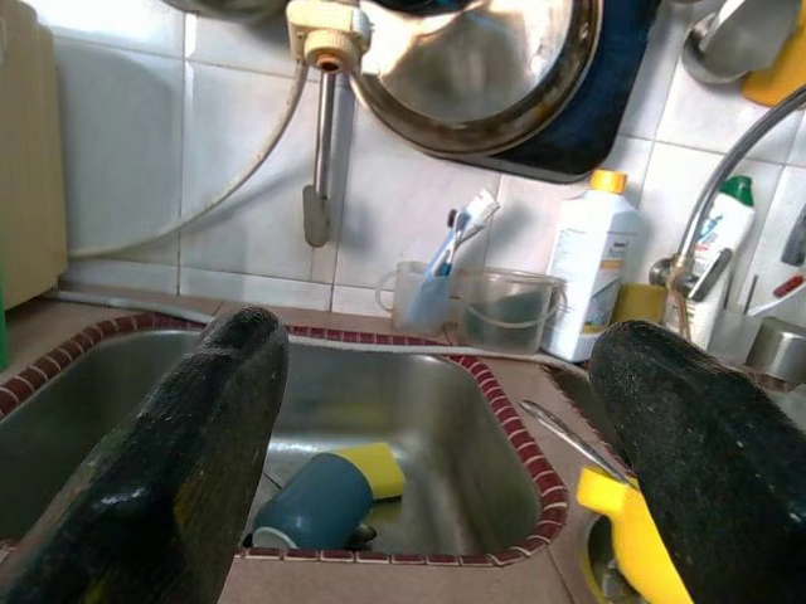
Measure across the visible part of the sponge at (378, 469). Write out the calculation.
True span ≈ 7.5 cm
Endpoints: (359, 447), (401, 494)
Span in pixels = √((401 − 359)² + (494 − 447)²) = 63 px
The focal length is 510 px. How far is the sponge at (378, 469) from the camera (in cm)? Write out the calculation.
Depth = focal length × true span ÷ span in pixels = 510 × 7.5 ÷ 63 = 60.7 cm
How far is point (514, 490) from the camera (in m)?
0.417
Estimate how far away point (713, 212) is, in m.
0.653
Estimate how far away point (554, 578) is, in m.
0.287
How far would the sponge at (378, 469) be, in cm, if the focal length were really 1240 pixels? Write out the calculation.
Depth = focal length × true span ÷ span in pixels = 1240 × 7.5 ÷ 63 = 147.6 cm
